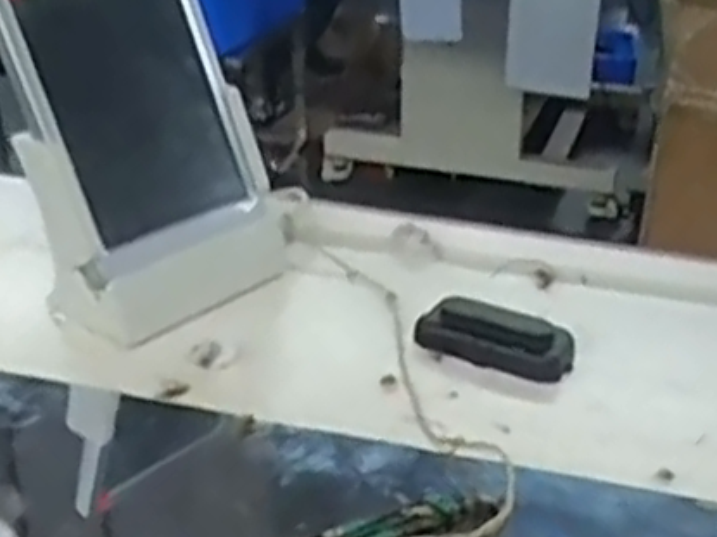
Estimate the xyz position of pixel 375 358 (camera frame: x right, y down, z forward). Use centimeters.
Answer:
(1.3, 6.2, 72.6)

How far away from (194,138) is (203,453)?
264 mm

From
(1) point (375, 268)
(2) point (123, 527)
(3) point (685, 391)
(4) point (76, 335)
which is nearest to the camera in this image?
(2) point (123, 527)

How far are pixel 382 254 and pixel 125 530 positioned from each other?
0.352m

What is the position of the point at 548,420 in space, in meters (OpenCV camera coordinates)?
(0.121, 0.097, 0.657)

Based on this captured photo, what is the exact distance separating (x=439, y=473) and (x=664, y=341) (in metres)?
0.234

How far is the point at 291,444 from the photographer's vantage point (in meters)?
0.611

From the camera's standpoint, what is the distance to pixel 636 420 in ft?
2.121

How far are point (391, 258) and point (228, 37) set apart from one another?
5.933 feet

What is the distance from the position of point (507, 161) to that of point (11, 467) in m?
2.341

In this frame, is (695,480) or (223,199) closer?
(695,480)

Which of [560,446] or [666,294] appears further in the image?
[666,294]

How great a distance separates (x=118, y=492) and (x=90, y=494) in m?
0.015

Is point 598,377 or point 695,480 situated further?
point 598,377

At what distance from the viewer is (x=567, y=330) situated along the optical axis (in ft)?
2.349

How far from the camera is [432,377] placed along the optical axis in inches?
27.71

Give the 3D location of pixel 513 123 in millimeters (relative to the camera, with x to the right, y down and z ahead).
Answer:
(405, -376, 2729)

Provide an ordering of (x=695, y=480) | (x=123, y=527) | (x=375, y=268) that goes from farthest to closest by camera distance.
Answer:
(x=375, y=268) → (x=695, y=480) → (x=123, y=527)

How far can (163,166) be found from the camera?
756mm

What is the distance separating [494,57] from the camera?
2604 mm

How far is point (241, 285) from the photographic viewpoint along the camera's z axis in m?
0.791

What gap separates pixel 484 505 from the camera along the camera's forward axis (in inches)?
21.78

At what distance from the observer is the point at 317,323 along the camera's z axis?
30.25 inches
